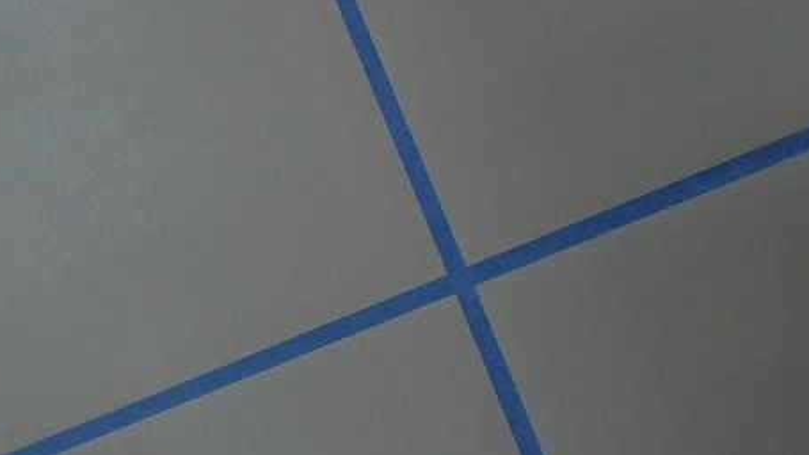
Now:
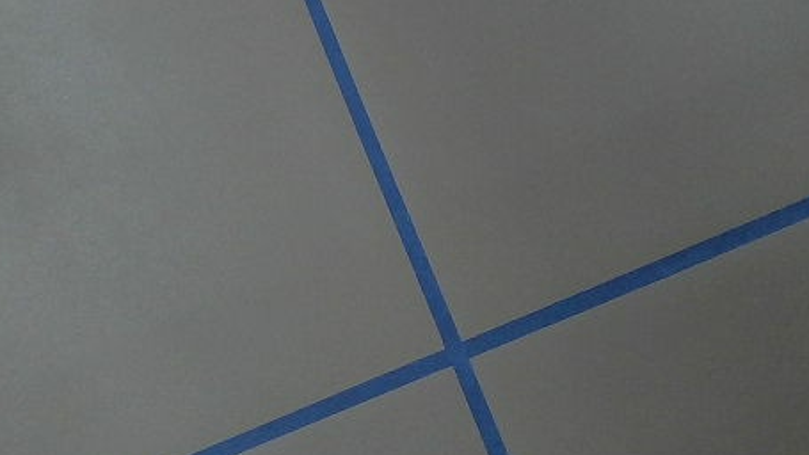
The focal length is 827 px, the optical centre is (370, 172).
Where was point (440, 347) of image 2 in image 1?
[441, 273]
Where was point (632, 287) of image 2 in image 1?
[662, 205]
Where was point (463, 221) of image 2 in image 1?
[469, 131]
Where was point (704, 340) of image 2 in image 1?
[744, 265]
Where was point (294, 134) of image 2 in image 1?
[274, 32]
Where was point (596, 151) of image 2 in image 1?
[624, 50]
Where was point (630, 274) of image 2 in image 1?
[660, 191]
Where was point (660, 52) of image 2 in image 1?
out of view
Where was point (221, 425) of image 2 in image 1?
[195, 360]
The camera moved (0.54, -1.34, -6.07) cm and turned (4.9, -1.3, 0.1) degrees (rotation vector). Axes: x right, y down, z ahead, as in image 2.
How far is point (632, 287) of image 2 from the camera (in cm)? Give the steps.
In image 1: (662, 205)
Lens distortion: small
With the camera's turn undone = (662, 205) rotated by (-4.9, 1.3, -0.1) degrees = (686, 276)
Parallax in x = 686 - 632 = 54 px
Pixels from centre = 686 - 370 = 316 px
Depth = (focal length * move right - pixels from centre * move ahead) / parallax = (827 * 0.54 - 316 * (-6.07)) / 54 = (446.58 - (-1918.12)) / 54 = 2364.7 / 54 = 43.8 cm
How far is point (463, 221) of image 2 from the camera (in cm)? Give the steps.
In image 1: (469, 131)
Lens distortion: small
With the camera's turn undone = (469, 131) rotated by (-4.9, 1.3, -0.1) degrees = (488, 202)
Parallax in x = 488 - 463 = 25 px
Pixels from centre = 488 - 370 = 118 px
Depth = (focal length * move right - pixels from centre * move ahead) / parallax = (827 * 0.54 - 118 * (-6.07)) / 25 = (446.58 - (-716.26)) / 25 = 1162.84 / 25 = 46.5 cm
